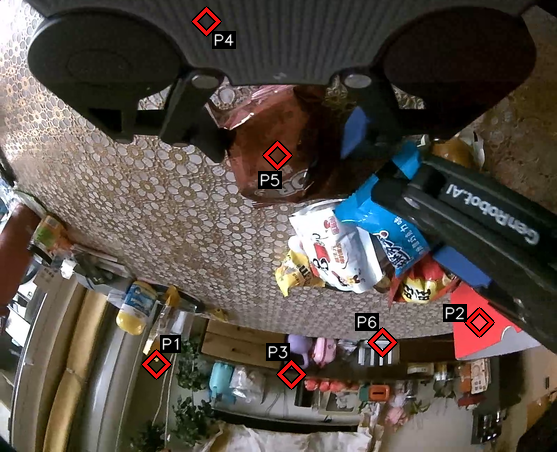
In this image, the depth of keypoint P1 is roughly 1.4m.
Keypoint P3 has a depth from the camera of 1.5m.
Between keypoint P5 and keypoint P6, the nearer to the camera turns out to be keypoint P5.
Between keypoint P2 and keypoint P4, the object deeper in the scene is keypoint P2.
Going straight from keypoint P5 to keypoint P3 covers 1.7m.
